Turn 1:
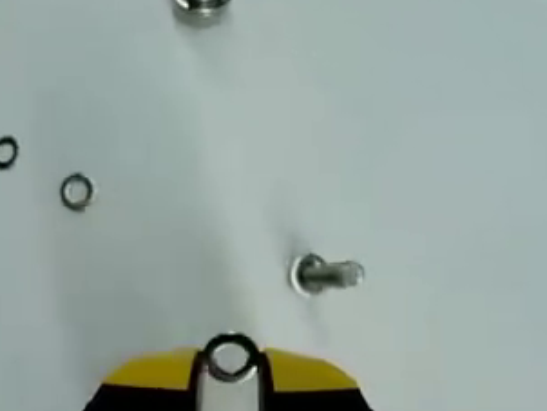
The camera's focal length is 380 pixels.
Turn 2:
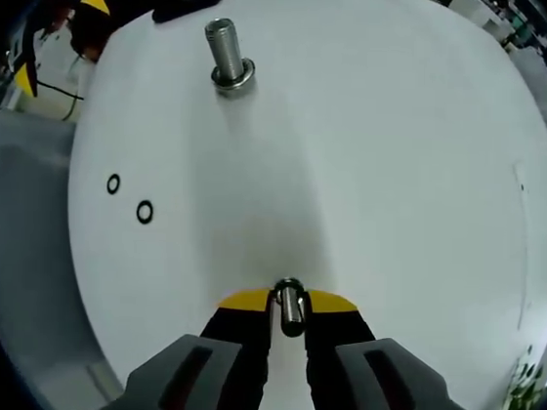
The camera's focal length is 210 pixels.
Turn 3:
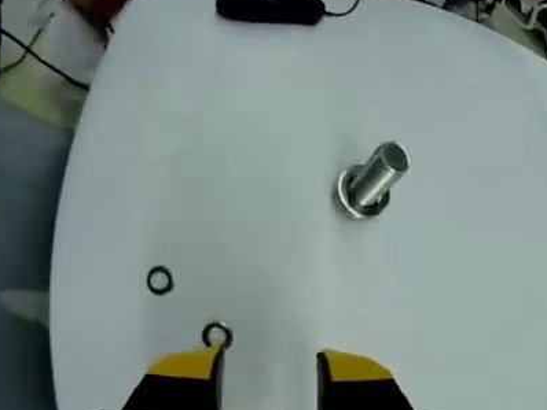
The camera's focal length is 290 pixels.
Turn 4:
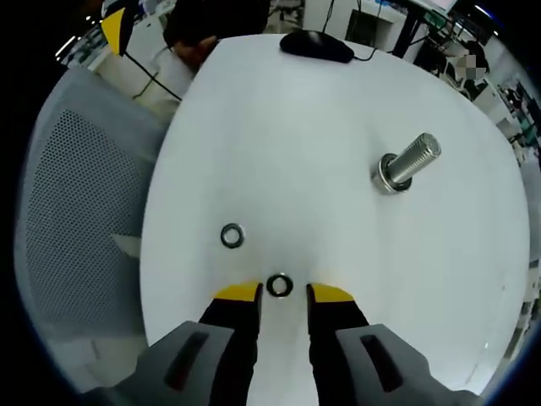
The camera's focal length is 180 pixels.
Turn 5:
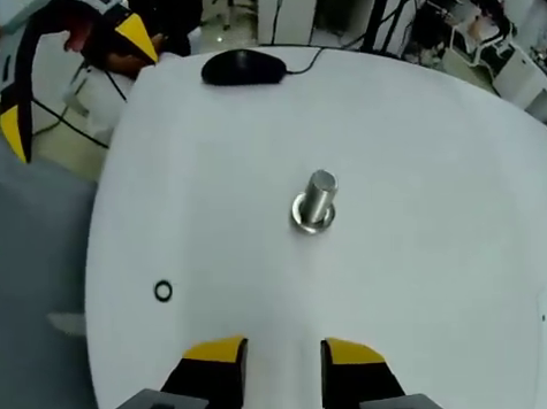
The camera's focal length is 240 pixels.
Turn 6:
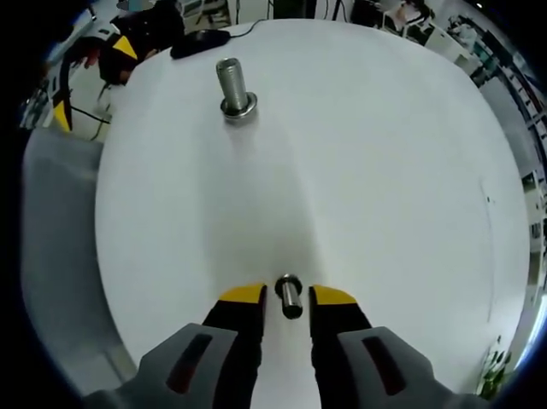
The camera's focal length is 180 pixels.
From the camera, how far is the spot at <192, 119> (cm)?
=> 16.6 cm
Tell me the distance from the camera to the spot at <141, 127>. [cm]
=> 16.8 cm
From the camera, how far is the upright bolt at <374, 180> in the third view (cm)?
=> 15.0 cm
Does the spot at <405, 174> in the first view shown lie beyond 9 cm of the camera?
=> yep
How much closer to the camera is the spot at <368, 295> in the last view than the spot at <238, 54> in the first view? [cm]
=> 7.6 cm
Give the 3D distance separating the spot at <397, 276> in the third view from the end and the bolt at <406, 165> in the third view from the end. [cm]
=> 9.3 cm
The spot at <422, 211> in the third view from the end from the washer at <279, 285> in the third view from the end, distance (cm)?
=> 15.1 cm
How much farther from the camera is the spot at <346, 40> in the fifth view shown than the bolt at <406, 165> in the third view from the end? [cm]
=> 152.1 cm
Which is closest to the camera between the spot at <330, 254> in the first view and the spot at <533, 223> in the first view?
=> the spot at <330, 254> in the first view
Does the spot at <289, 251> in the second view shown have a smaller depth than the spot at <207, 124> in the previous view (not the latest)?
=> yep
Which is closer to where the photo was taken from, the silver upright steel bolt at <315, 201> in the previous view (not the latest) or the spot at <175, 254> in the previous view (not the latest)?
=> the silver upright steel bolt at <315, 201> in the previous view (not the latest)
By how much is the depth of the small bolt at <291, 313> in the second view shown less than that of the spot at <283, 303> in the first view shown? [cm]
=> 8.9 cm
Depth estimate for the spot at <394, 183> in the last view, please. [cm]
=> 15.0 cm
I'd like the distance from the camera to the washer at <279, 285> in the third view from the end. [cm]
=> 12.5 cm
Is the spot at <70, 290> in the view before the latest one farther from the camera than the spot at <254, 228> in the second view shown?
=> yep
